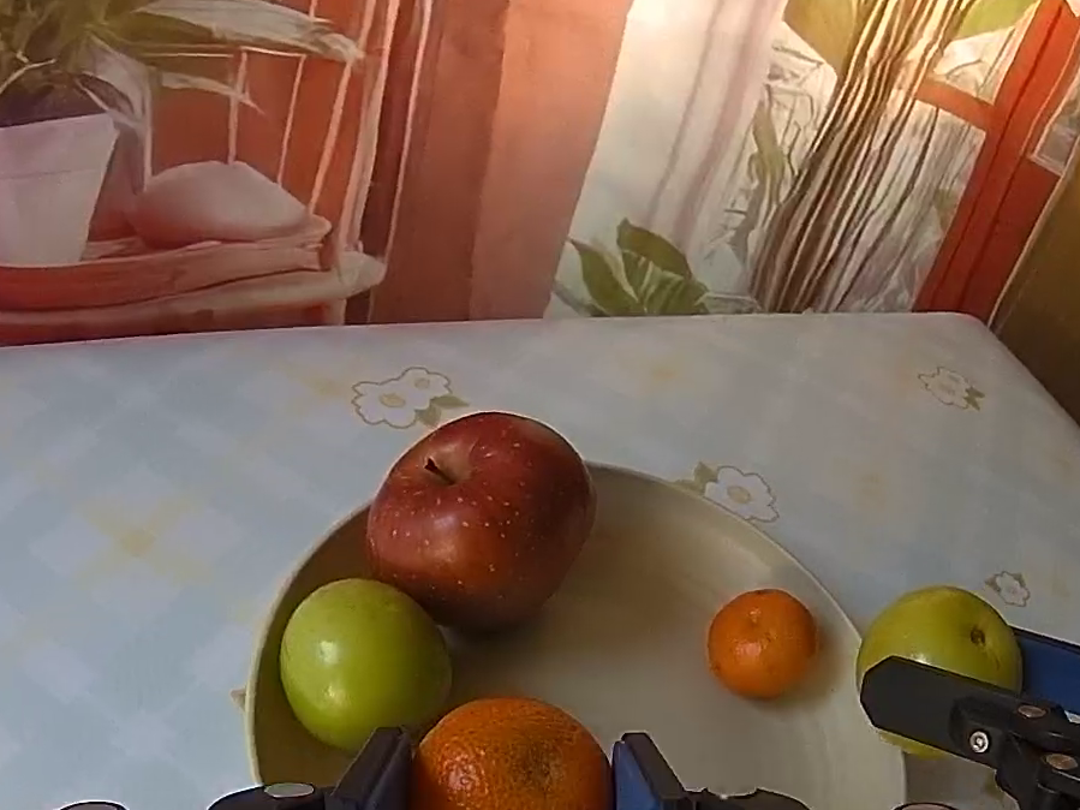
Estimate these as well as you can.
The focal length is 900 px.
Query: Which way, right or left in the camera view, would the small mandarin at (762, 642) need to slide to close the horizontal gap with the green apple at (363, 663)?
1) right
2) left
Result: 2)
Query: Trimming the picture strip by strip from its bottom, does the green apple at (363, 663) survive longer than the red apple at (483, 519)?
1) yes
2) no
Result: 2)
Query: Splitting the picture with one vertical line so the small mandarin at (762, 642) and the red apple at (483, 519) land on different sides, which side gets the red apple at (483, 519): right or left?
1) left
2) right
Result: 1)
Query: Is the strip of image to the left of the green apple at (363, 663) wider than the strip to its right?
1) yes
2) no
Result: 2)
